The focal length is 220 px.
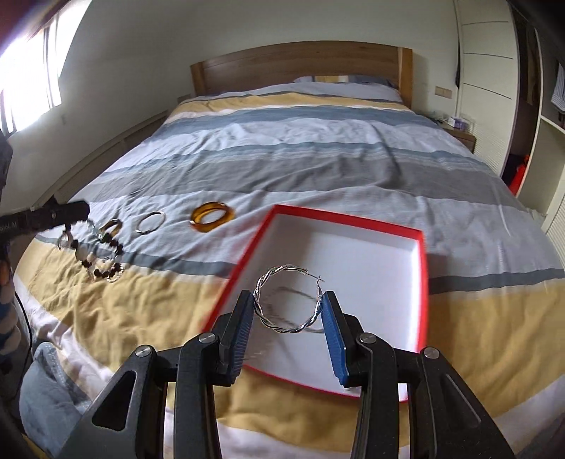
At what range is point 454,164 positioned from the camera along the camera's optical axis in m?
0.434

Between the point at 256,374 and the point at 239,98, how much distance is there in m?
1.544

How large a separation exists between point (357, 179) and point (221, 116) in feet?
3.457

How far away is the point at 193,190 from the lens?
1.453 ft

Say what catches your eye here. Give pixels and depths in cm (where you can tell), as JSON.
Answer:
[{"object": "twisted silver hoop", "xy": [288, 300]}, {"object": "bedspread", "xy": [117, 314], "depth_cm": 22.5}, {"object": "strand", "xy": [101, 261]}, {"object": "red box", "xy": [422, 261], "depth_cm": 21.6}]

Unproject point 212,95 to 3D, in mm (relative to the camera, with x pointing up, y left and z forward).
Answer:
(1176, 601, 1396)

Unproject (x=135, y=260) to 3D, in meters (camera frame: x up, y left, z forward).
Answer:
(-0.033, 0.259, 0.305)

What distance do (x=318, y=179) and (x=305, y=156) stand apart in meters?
0.122

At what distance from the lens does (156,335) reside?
20.8 cm

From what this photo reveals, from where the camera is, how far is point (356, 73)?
1.241 m

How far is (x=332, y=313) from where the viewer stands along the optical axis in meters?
0.097

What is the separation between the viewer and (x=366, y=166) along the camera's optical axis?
43.6 cm

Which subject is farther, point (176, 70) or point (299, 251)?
point (176, 70)

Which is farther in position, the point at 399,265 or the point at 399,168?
the point at 399,168

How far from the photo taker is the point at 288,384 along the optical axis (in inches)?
6.83

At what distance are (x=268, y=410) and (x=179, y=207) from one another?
1.279 ft

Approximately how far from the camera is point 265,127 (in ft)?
2.483

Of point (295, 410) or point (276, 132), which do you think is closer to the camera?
point (295, 410)
